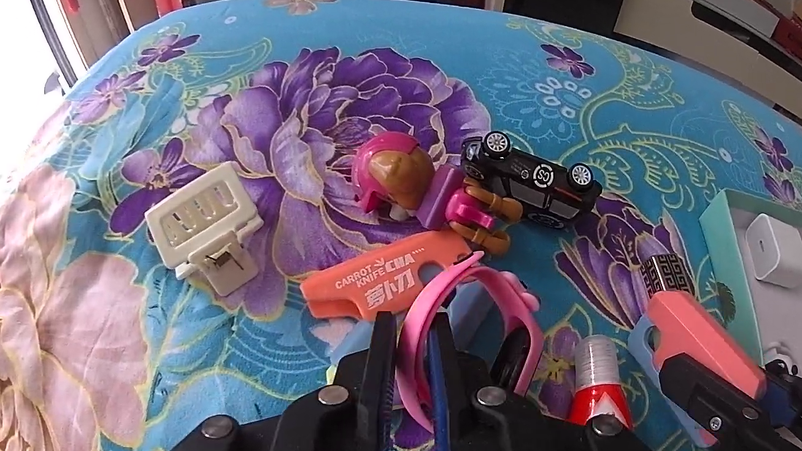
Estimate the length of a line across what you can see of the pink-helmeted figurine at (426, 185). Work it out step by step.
True size ~ 7.8 cm
Edges: (353, 161), (520, 217)
Size in pixels = sqrt((520 - 353)**2 + (217 - 161)**2) = 176 px
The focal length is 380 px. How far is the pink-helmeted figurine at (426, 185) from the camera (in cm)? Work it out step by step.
Depth = focal length * true size / size in pixels = 380 * 7.8 / 176 = 16.8 cm
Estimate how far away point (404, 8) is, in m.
0.315
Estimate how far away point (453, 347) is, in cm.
10.0
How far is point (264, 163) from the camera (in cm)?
19.9
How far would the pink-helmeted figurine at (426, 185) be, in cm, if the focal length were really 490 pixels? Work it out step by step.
Depth = focal length * true size / size in pixels = 490 * 7.8 / 176 = 21.7 cm
